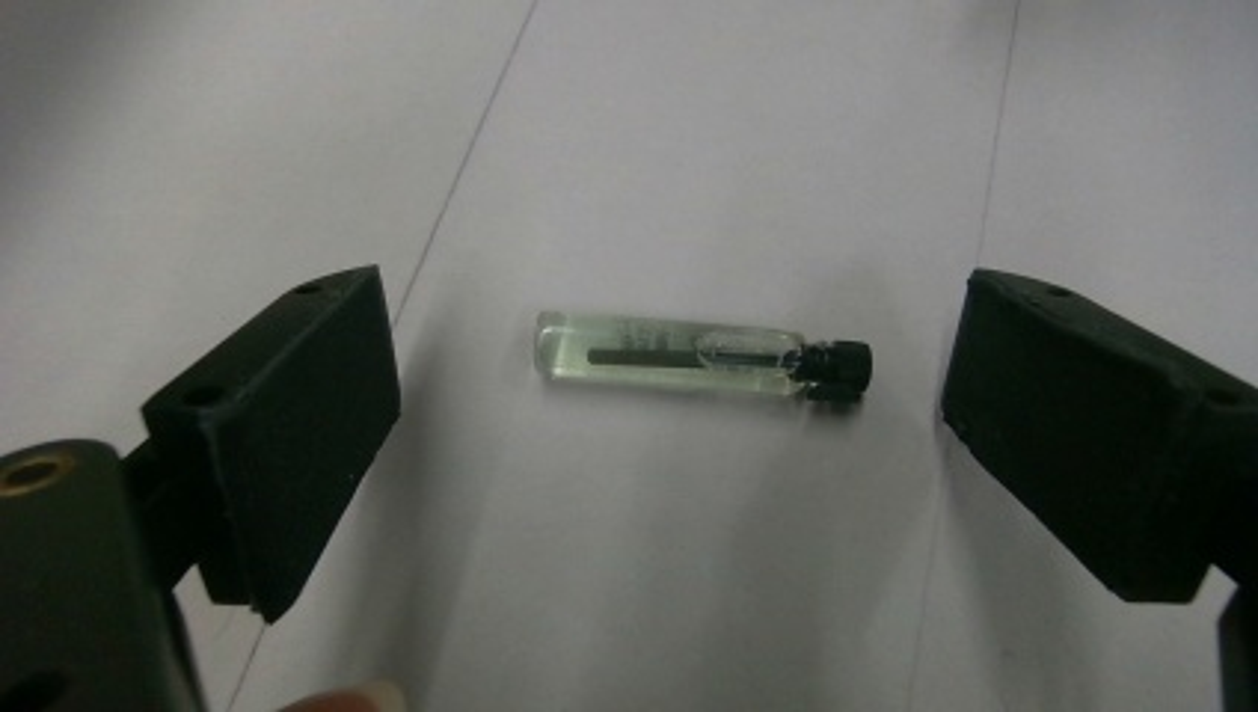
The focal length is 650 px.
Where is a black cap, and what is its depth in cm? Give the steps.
Position in the image: (835, 363)
Edges: (796, 370), (870, 370)
Span in the image = 870 - 796 = 74 px
Actual span ~ 1.2 cm
Distance = focal length * actual span / span in the image = 650 * 1.2 / 74 = 10.5 cm
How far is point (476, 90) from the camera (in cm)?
12.3
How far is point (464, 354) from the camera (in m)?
0.11
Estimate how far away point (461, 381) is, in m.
0.11
